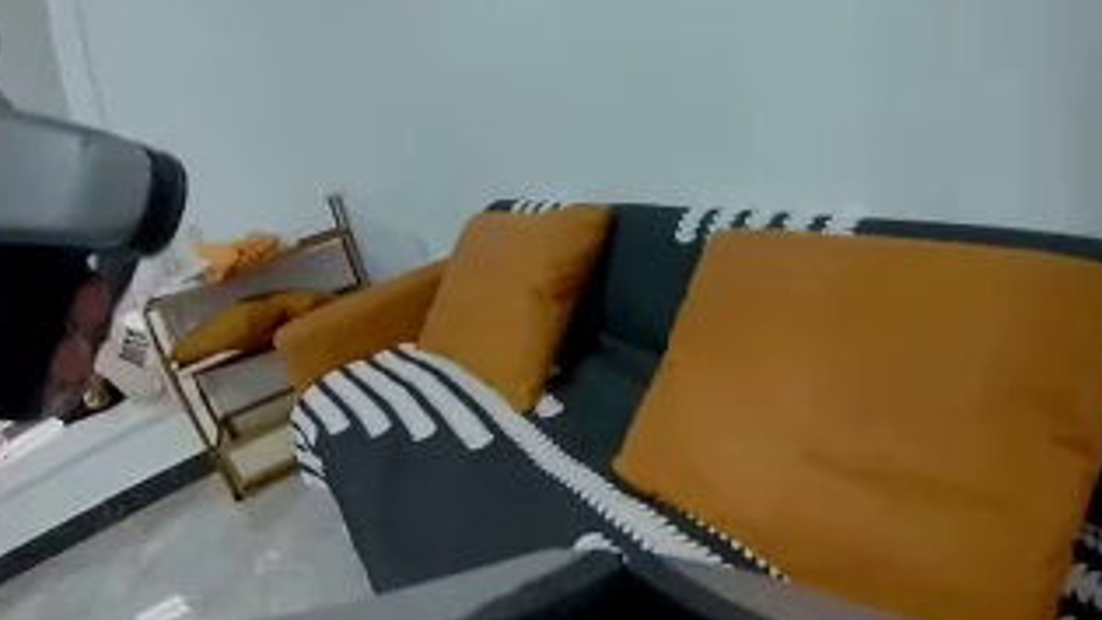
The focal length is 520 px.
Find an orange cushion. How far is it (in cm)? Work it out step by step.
Location: (519, 271)
Edges: (476, 373), (541, 214)
Apparent span = √((541 - 476)² + (373 - 214)²) = 172 px
Physical span ≈ 33.3 cm
Distance = focal length · physical span / apparent span = 520 · 33.3 / 172 = 100.7 cm
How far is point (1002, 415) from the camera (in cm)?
39.6
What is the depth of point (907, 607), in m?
0.38
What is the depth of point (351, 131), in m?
1.73
